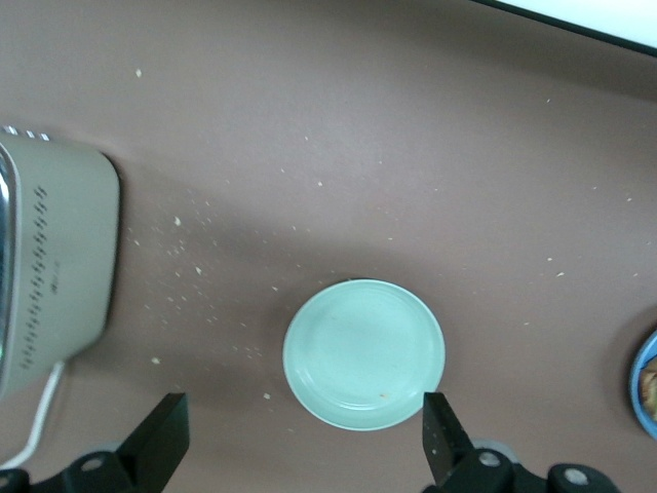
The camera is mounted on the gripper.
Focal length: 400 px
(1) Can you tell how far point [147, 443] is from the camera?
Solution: 116 millimeters.
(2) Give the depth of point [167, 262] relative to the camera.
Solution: 498 millimeters.
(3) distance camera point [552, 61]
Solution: 466 millimeters.
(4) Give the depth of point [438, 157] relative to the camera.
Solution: 482 millimeters.
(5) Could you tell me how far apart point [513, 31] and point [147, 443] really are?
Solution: 537 millimeters.
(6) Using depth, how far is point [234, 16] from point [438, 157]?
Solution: 290 millimeters.
